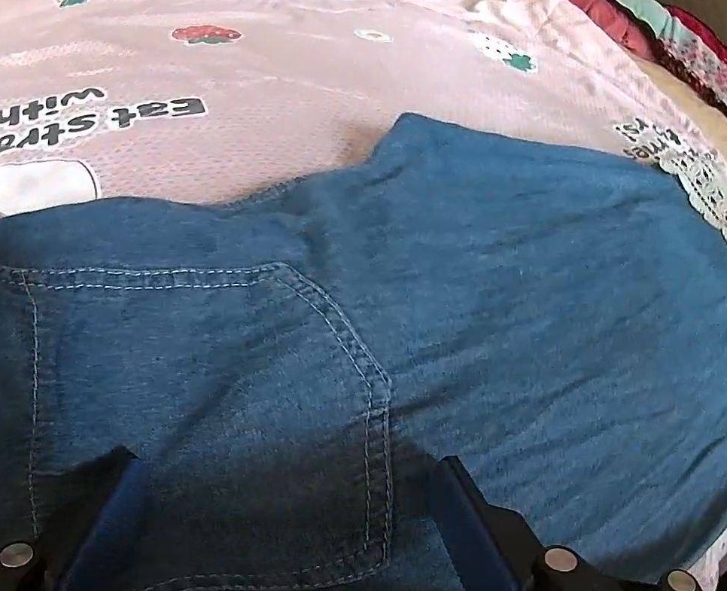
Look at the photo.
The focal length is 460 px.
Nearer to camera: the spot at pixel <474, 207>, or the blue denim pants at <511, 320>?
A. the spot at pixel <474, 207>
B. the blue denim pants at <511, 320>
B.
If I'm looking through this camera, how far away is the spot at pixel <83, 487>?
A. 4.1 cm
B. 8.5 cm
B.
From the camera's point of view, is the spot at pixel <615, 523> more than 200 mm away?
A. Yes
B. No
B.
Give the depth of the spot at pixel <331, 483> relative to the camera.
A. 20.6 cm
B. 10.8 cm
B.
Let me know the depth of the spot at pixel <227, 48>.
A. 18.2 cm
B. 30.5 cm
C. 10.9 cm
B.
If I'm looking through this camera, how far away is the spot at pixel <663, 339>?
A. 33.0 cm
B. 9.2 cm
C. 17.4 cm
C.
